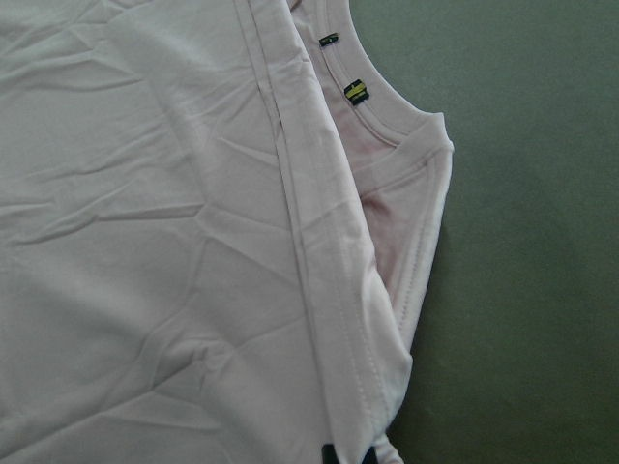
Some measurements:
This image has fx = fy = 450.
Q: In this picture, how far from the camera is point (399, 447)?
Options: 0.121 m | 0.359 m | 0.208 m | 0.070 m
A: 0.208 m
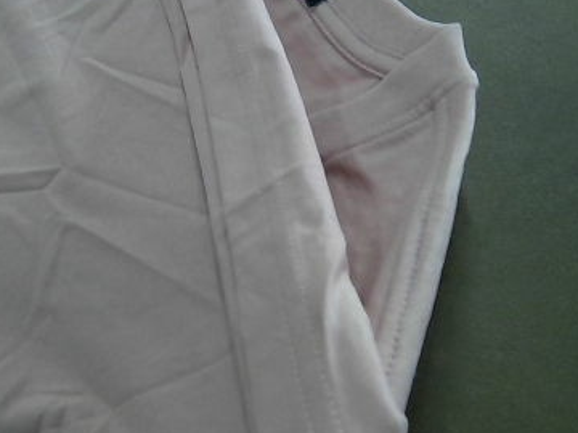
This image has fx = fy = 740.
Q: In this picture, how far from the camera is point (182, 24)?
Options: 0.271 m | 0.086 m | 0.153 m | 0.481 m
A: 0.271 m
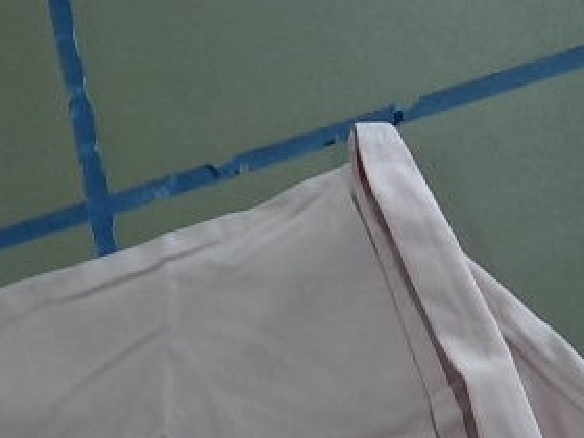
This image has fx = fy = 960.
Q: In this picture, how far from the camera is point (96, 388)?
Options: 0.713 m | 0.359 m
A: 0.359 m
